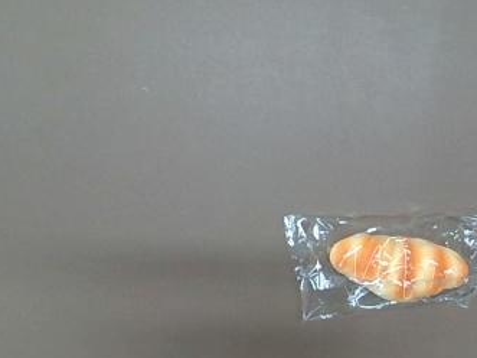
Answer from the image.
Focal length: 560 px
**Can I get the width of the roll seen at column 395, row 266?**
Something like 6.1 cm.

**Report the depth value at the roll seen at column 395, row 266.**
51.8 cm from the camera.

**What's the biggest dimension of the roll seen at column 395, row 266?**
Looks like 13.1 cm.

